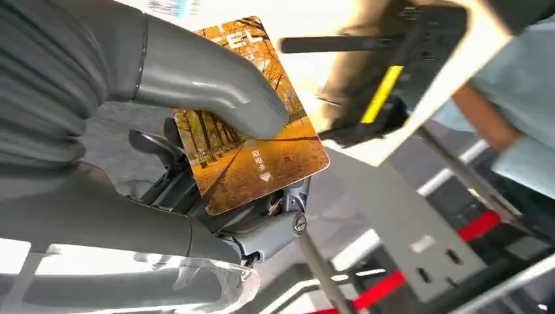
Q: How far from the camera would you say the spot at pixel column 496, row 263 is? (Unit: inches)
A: 29.4
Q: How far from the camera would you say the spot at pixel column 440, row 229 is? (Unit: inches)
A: 34.1
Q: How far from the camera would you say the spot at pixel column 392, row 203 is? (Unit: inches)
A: 38.9
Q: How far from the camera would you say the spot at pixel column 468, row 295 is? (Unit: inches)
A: 29.4
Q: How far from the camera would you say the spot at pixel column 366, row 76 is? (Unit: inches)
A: 12.4
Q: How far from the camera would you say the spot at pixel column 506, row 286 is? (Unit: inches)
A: 27.4
